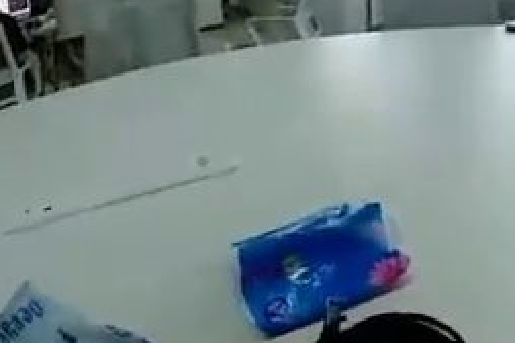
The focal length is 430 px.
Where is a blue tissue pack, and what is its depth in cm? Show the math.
Position in the image: (319, 266)
Endpoints: (242, 295), (394, 235)
Size in the image = √((394 − 242)² + (295 − 235)²) = 163 px
Physical size ≈ 13.1 cm
Distance = focal length × physical size / size in the image = 430 × 13.1 / 163 = 34.6 cm
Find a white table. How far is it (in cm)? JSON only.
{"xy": [473, 129], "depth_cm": 57.0}
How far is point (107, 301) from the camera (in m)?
0.313
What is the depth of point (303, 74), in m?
0.798
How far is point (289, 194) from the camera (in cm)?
43.9
